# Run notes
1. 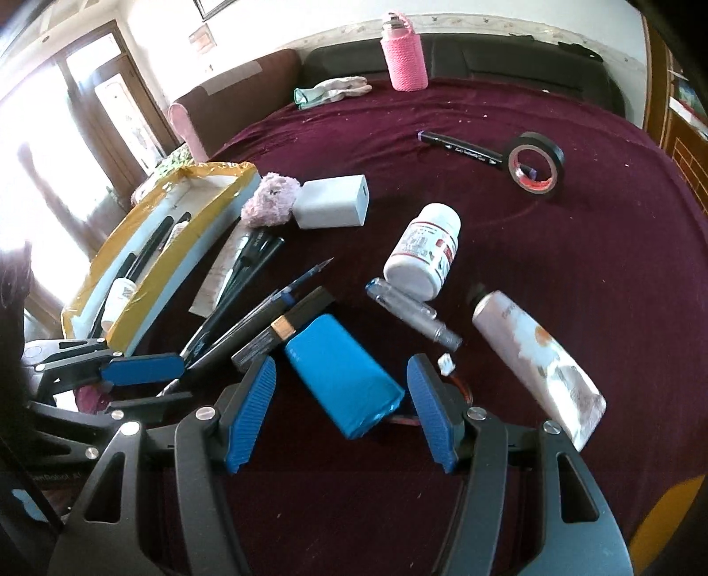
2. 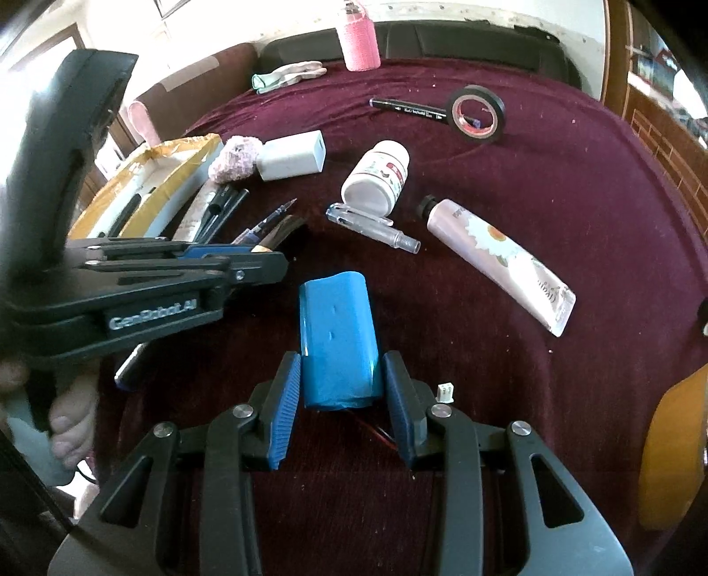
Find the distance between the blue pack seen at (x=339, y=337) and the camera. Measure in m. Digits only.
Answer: 0.120
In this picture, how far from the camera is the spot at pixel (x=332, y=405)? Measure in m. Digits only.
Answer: 0.107
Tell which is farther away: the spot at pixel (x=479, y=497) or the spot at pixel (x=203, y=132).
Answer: spot at pixel (x=203, y=132)
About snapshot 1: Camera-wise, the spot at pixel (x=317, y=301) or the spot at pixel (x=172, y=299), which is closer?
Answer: spot at pixel (x=317, y=301)
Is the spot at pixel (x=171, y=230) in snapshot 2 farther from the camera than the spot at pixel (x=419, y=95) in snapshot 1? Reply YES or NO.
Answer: NO
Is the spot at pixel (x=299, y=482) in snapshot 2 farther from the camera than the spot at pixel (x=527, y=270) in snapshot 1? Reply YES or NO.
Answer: NO
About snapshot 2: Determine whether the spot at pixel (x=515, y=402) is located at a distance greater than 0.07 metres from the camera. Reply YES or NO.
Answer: YES
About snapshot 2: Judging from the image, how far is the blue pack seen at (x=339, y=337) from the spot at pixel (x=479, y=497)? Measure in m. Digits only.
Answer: 0.088
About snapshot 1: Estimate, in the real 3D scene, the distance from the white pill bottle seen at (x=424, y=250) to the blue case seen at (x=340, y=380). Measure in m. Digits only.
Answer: 0.083
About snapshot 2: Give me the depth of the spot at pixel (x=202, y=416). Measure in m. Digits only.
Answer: 0.127
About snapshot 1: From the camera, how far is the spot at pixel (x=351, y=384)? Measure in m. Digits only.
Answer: 0.129
